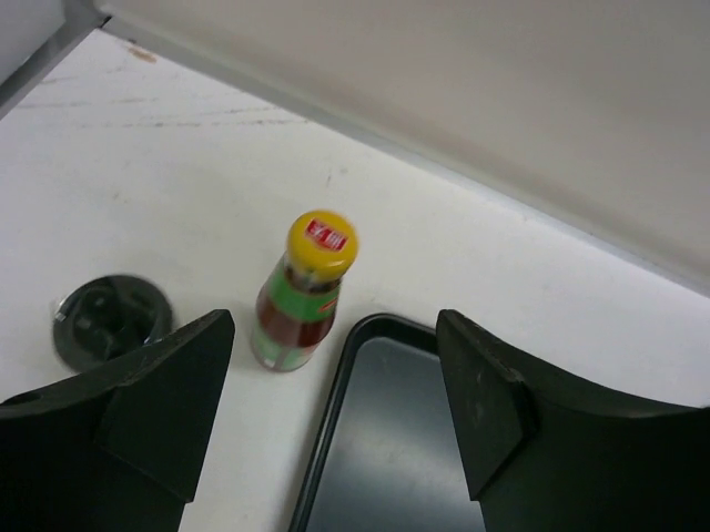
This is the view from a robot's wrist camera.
**Question:** Range to point (93, 149) (cm)?
**Answer:** ~39.7 centimeters.

**Question:** Tell me how far into the scene point (426, 246) sits, measured from the camera. I need it in cm.
**Answer:** ~44.1 centimeters.

**Question:** Which is closer to where the photo was taken from, point (467, 306) or point (165, 462)?
**Answer:** Point (165, 462).

